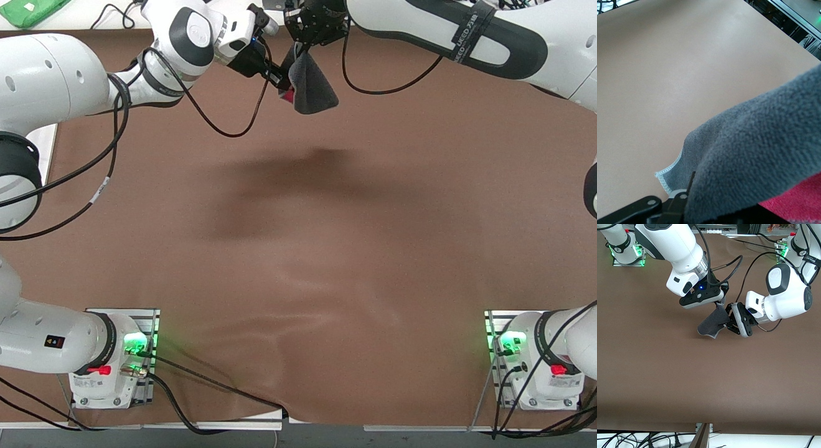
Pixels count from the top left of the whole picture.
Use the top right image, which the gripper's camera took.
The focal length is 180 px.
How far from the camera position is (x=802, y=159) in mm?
71

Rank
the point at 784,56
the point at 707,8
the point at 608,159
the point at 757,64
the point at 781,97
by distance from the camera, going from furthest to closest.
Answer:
the point at 784,56
the point at 707,8
the point at 757,64
the point at 608,159
the point at 781,97

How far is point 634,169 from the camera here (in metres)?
0.379

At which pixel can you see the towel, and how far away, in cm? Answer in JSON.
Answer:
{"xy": [771, 139], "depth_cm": 7.7}

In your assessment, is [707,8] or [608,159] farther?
[707,8]

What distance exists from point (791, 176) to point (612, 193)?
0.369 m

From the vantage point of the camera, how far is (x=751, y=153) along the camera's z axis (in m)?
0.082

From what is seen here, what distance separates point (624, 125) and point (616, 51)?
0.776 ft

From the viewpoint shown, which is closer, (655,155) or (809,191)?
(809,191)

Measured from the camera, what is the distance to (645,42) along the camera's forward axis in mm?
585

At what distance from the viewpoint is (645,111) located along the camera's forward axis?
0.459 meters

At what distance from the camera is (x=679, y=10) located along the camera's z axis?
30.50 inches

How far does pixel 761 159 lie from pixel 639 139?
0.386 meters

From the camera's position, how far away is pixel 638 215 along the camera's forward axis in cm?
9.8

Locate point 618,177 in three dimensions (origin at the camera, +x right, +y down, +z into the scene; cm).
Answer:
(-18.0, 13.2, 36.0)

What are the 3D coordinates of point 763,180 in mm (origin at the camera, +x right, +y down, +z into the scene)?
(24, 30, 79)

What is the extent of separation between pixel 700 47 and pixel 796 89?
0.673 metres

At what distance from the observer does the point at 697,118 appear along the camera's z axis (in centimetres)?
51.8
